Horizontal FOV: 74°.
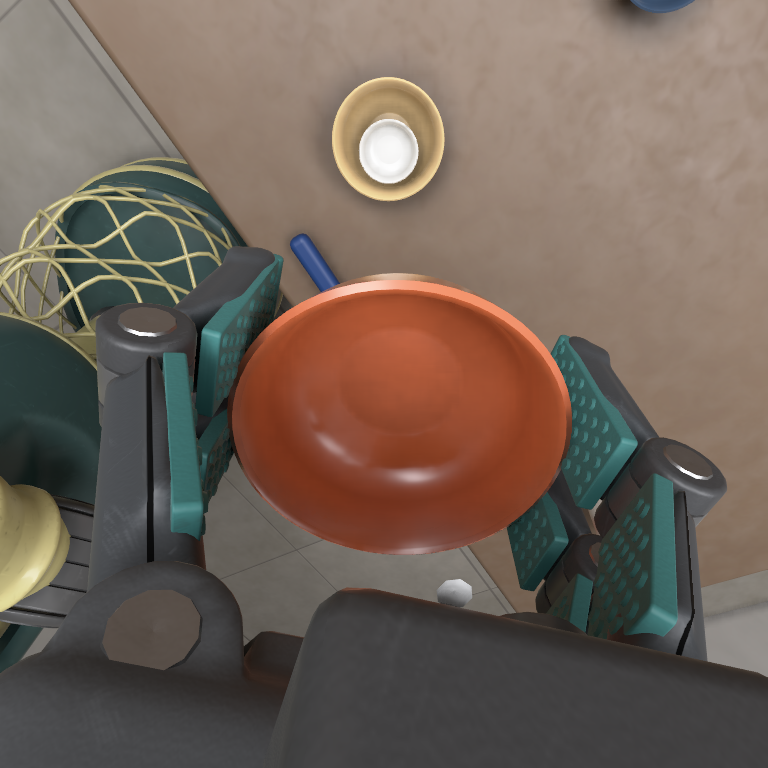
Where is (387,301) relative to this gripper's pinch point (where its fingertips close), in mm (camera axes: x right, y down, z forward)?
(-3, -24, -12)

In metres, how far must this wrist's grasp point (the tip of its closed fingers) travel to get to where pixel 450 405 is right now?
0.017

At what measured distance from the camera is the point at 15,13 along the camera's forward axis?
1.150 metres

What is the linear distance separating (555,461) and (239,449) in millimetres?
75

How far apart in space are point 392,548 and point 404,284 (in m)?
0.077

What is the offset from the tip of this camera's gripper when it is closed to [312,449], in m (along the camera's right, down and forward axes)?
(-0.024, 0.015, 0.010)

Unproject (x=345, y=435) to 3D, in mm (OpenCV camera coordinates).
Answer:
(-11, 15, 149)

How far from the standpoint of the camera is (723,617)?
217.5 centimetres

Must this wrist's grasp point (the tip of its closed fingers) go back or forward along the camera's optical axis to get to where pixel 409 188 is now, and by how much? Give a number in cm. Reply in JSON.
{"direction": "forward", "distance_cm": 43.7}

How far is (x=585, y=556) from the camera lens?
11.1 centimetres

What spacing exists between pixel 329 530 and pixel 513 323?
0.249 feet

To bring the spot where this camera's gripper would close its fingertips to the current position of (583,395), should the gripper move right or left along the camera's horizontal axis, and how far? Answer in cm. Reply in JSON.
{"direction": "right", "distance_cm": 4.3}

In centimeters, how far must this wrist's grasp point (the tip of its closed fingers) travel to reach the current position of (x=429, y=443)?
2.2

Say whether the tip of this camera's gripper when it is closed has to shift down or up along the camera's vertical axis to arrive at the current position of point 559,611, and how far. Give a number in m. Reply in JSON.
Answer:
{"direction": "down", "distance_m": 0.044}

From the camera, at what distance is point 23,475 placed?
0.655 m

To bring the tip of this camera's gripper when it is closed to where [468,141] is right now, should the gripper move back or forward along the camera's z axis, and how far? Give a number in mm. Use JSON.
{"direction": "forward", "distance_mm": 445}

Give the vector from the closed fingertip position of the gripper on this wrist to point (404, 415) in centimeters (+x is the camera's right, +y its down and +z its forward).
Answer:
(0.2, 0.5, 1.1)

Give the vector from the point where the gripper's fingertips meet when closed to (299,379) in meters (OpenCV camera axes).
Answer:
(-0.027, -0.005, 0.001)

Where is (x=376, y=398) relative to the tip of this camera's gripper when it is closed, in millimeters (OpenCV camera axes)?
(-6, 0, 8)

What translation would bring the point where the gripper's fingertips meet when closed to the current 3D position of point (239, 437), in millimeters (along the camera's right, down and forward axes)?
(-38, 9, -15)
